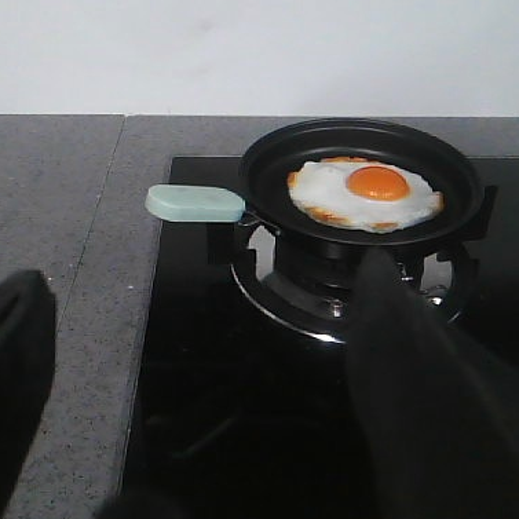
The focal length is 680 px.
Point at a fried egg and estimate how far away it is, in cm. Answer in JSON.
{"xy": [346, 192], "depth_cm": 47.8}
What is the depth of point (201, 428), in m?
0.40
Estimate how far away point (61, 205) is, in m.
0.61
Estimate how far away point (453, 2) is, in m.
0.69
